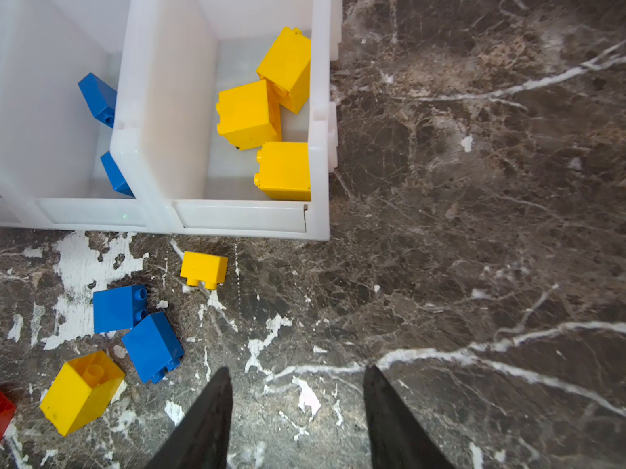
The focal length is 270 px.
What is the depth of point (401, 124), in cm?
21.1
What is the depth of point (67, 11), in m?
0.23
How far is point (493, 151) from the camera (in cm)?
19.5
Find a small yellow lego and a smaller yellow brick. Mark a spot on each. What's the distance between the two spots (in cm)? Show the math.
Small yellow lego: pixel (89, 379), depth: about 20.7 cm
Smaller yellow brick: pixel (202, 266), depth: about 21.2 cm
Offset across the image: about 11.6 cm
Depth offset = 21.2 - 20.7 = 0.5 cm
Straight-line distance = sqrt(offset across the image^2 + depth offset^2) = sqrt(11.6^2 + 0.5^2) = 11.6 cm
